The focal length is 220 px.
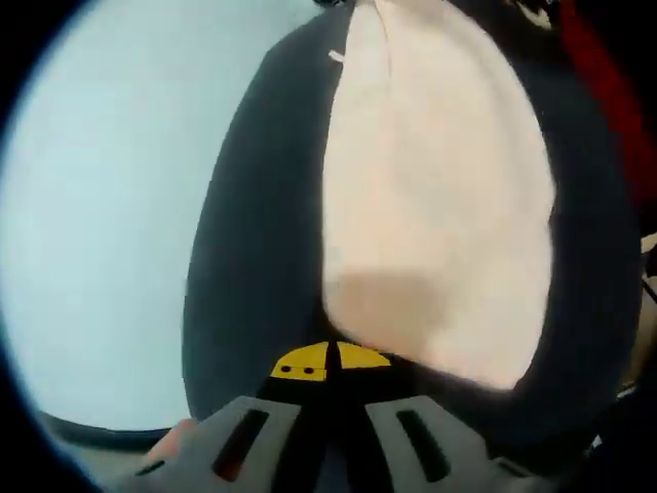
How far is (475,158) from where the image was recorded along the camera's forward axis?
0.119 meters

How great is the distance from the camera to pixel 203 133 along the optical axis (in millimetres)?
408

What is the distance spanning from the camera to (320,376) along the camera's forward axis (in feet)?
0.266

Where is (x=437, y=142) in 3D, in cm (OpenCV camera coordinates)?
(8.1, -8.0, 13.8)

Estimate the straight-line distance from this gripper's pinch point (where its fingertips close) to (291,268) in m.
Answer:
0.094

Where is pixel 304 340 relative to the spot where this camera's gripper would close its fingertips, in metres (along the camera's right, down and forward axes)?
(-0.022, 0.032, 0.054)

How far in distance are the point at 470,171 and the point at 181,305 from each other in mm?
555

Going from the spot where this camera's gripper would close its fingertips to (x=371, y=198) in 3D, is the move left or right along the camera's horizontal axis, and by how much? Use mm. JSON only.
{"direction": "right", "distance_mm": 33}

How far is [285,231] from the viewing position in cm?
22.2

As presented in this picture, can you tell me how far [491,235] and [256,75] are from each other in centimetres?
71.8

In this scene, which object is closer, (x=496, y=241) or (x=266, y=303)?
(x=496, y=241)

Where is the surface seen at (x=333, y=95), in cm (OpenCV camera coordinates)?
(0.1, -19.5, 22.9)

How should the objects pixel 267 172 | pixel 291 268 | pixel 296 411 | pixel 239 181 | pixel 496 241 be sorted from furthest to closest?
pixel 239 181 > pixel 267 172 > pixel 291 268 > pixel 496 241 > pixel 296 411

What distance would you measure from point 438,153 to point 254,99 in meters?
0.469

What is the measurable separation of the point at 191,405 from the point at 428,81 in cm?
70.6

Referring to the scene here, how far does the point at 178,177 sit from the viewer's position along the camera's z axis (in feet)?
1.235

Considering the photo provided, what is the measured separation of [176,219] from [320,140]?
375 mm

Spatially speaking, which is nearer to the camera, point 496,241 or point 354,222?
point 496,241

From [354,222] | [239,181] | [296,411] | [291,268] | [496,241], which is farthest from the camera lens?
[239,181]

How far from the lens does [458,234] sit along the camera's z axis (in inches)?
4.78

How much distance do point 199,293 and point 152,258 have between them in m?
0.152

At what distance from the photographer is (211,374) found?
27.3 centimetres

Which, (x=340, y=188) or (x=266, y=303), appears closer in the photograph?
(x=340, y=188)

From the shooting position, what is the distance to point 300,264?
199 mm

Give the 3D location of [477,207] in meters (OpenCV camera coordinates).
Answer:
(0.093, -0.025, 0.115)

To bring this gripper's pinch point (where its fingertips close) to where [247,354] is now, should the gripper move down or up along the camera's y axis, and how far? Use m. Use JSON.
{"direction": "down", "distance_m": 0.078}

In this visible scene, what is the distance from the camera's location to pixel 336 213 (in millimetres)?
184
